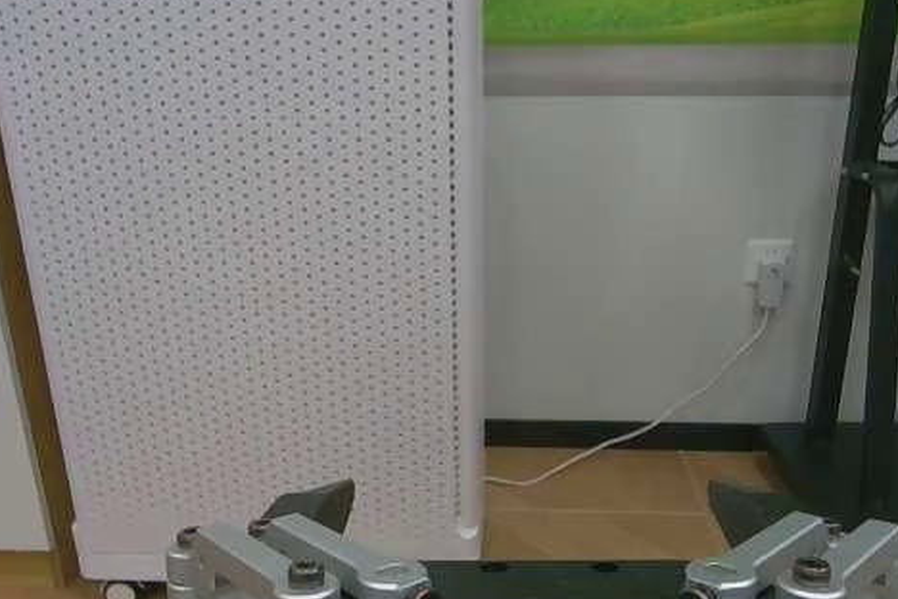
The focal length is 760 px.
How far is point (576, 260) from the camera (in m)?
1.435
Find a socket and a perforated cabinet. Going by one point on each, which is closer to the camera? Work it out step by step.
Socket: at (772, 267), depth ≈ 139.7 cm
Perforated cabinet: at (223, 196), depth ≈ 88.3 cm
Comparison: 88.3 < 139.7
Closer to the camera: perforated cabinet
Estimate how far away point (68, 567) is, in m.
1.108
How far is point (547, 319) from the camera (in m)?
1.475
